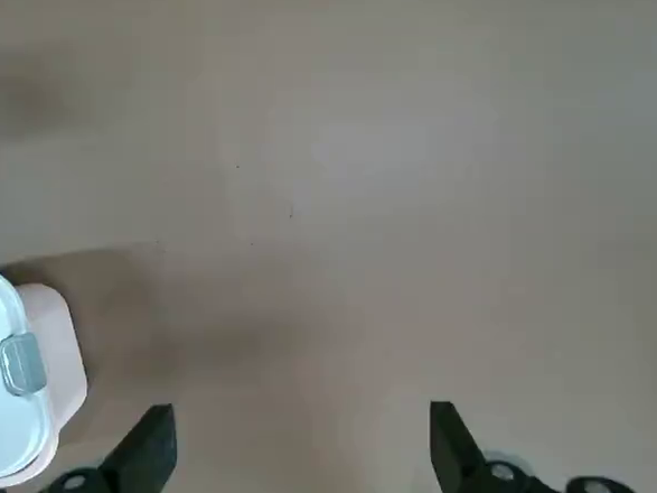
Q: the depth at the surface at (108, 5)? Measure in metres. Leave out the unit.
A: 0.581
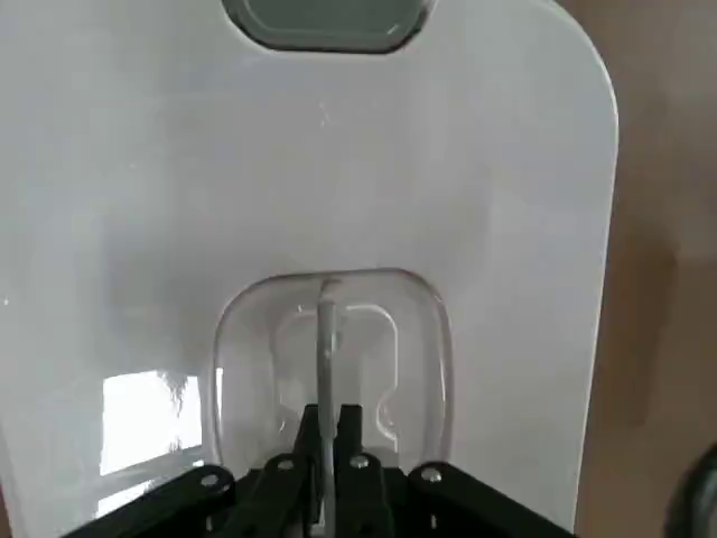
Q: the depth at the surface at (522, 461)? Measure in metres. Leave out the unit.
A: 0.198
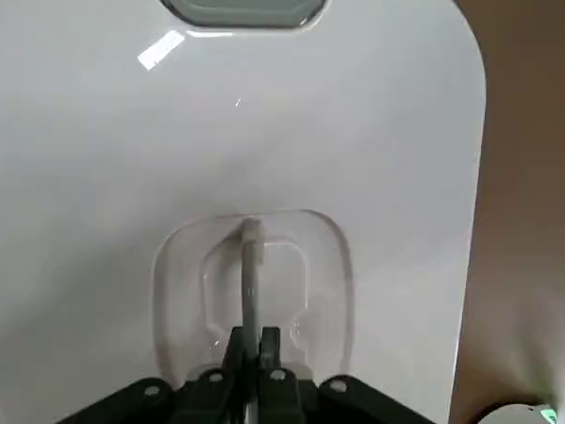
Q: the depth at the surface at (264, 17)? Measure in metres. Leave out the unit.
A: 0.148
